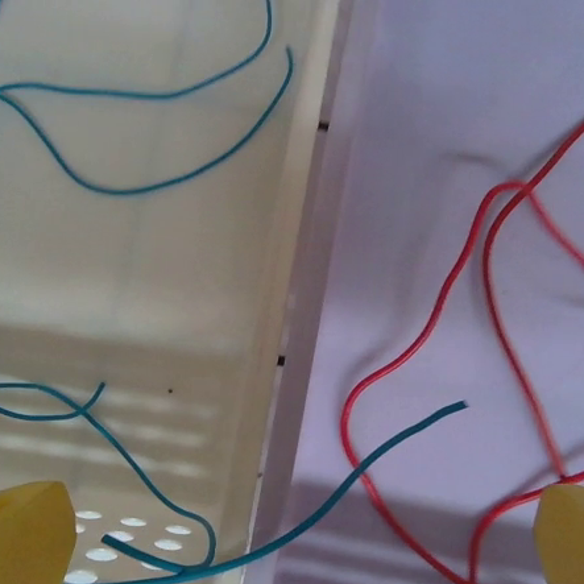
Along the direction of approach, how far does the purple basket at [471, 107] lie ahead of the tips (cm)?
16.4 centimetres

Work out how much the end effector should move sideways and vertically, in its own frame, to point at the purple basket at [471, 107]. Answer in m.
right: 0.070 metres and up: 0.055 metres

